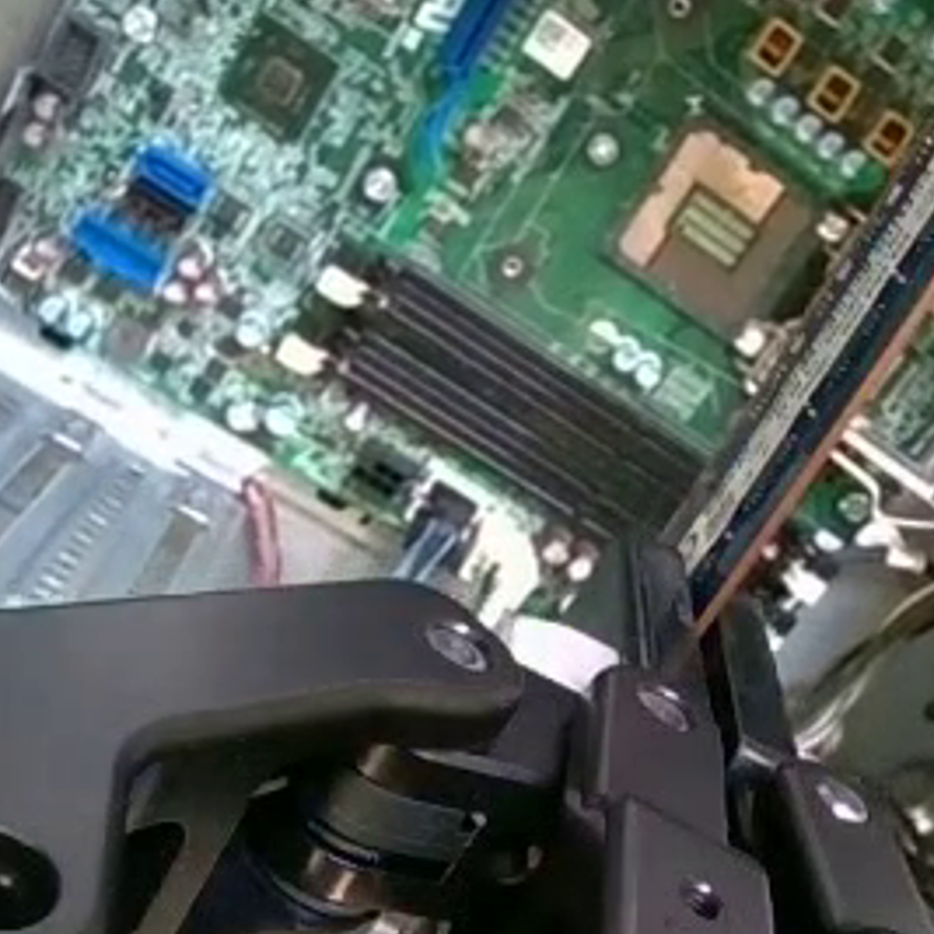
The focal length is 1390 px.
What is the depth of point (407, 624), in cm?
10.8
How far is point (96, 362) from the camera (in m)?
0.37
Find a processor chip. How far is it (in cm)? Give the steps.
Position in the image: (715, 239)
Edges: (676, 306), (765, 164)
Span in the image = √((765 - 676)² + (306 - 164)²) = 168 px
Physical span ≈ 4.2 cm
Depth = focal length × physical span / span in the image = 1390 × 4.2 / 168 = 34.8 cm
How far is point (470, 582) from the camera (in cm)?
37.2
